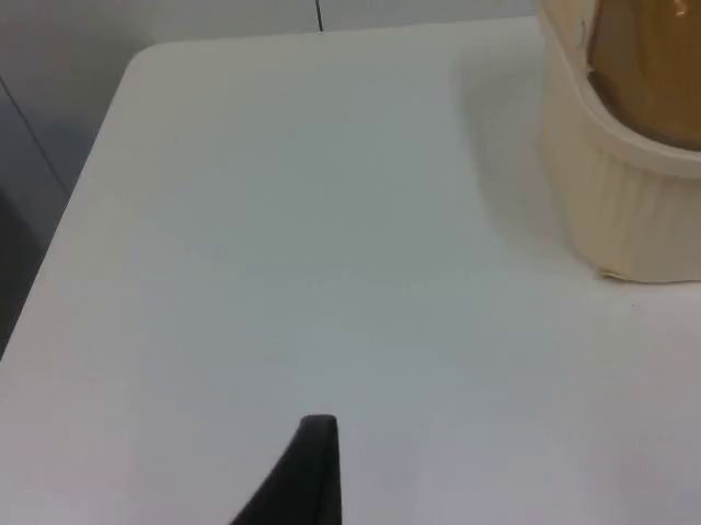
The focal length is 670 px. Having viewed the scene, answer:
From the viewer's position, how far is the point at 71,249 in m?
0.55

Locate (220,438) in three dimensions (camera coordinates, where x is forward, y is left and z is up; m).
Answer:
(0.428, 0.085, -0.104)

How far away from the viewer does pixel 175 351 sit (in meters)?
0.47

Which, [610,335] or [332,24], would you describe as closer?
[610,335]

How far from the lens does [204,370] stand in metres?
0.46

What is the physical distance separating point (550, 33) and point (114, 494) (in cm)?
41.5

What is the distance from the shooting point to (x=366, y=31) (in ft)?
2.41

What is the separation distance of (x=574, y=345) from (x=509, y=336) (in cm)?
4.2

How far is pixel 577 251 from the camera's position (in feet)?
1.66

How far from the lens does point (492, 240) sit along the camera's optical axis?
520 mm

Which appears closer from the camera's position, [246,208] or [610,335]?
[610,335]

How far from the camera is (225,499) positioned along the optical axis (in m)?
0.40

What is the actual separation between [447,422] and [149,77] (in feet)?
1.63

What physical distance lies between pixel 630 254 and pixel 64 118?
673 millimetres

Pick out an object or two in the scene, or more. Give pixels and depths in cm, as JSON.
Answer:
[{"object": "box", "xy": [624, 209], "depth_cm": 44.0}]

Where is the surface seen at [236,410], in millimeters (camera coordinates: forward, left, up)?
(440, 78, -89)

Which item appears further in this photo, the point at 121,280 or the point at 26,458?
the point at 121,280

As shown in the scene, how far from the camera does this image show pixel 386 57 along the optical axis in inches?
27.45
